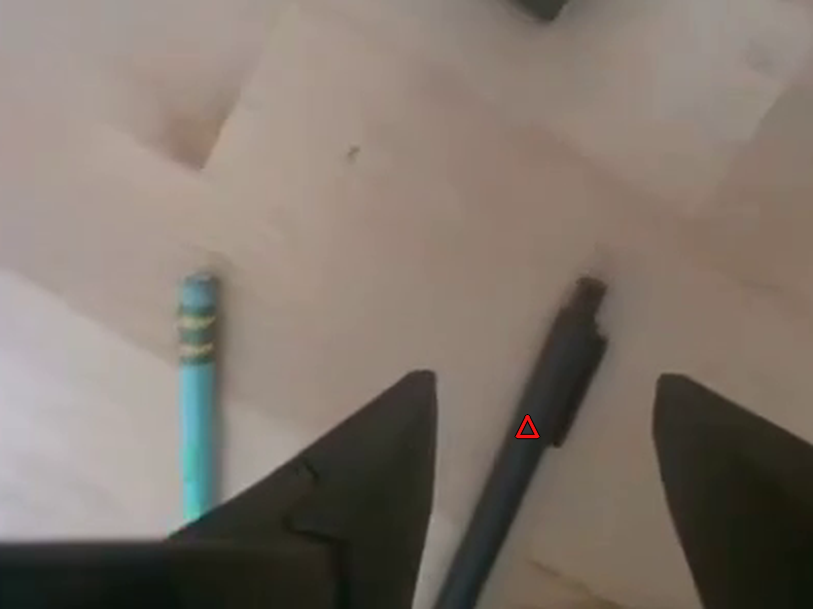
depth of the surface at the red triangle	15.0 cm
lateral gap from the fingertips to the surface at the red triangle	left by 0.3 cm
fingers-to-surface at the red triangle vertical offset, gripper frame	down by 2.5 cm
